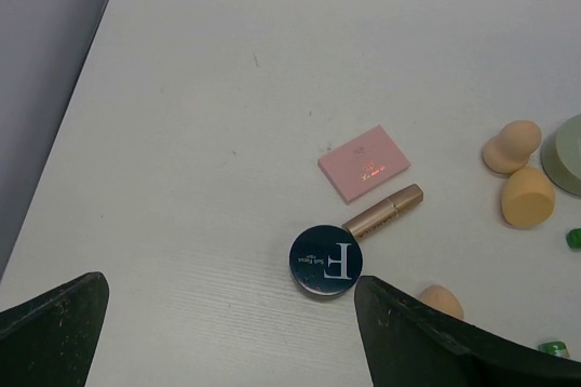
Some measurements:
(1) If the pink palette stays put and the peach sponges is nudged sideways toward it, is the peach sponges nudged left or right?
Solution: left
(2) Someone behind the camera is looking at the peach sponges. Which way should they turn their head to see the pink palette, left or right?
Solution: left
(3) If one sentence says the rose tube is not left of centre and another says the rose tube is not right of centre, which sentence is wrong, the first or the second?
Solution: the second
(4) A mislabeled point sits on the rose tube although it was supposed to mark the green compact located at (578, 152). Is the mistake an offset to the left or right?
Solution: left
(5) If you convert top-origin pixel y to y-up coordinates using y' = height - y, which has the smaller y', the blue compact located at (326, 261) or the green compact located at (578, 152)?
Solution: the blue compact
